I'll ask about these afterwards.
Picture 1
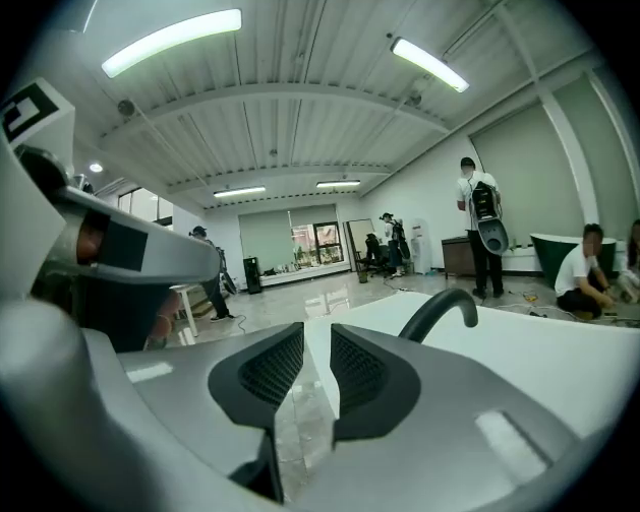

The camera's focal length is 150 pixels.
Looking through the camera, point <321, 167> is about 3.0 meters away.
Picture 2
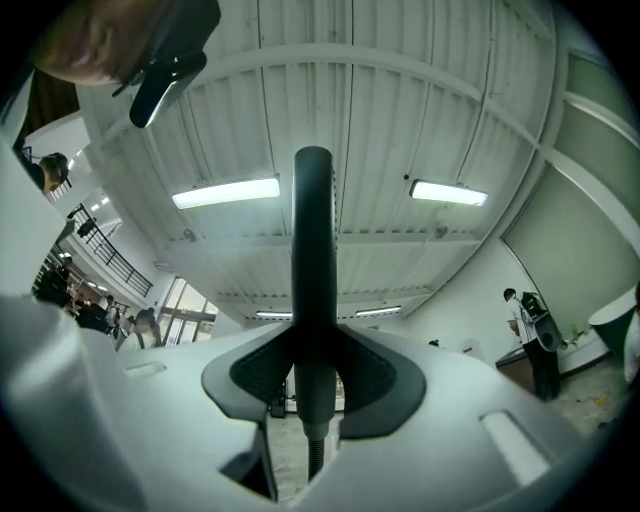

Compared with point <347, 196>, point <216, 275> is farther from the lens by 1.0 meters.
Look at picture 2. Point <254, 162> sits 1.2 meters from the camera.
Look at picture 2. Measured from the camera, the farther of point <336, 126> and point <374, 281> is point <374, 281>.
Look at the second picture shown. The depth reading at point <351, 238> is 1.8 meters.
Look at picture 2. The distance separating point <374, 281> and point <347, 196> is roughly 1.9 meters.
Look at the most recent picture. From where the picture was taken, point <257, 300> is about 3.3 meters away.
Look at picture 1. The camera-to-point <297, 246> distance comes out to 4.3 meters.
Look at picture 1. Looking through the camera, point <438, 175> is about 2.3 meters away.
